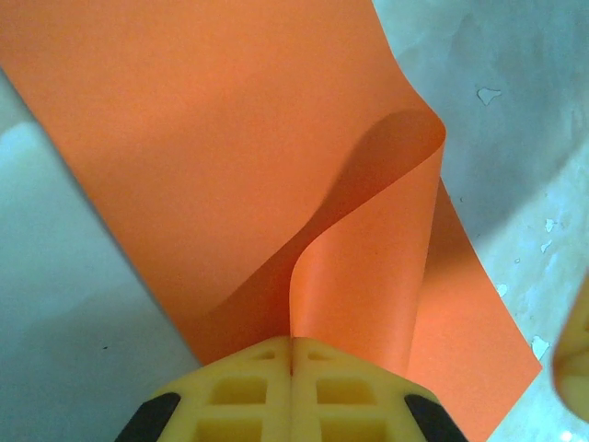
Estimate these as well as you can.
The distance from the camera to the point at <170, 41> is 7.9 cm.
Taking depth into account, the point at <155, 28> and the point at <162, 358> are 7.2 cm apart.
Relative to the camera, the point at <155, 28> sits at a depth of 7.7 cm.
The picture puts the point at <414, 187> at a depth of 11.6 cm.
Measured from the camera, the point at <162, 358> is 8.0 cm away.
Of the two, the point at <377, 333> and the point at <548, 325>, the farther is the point at <548, 325>.
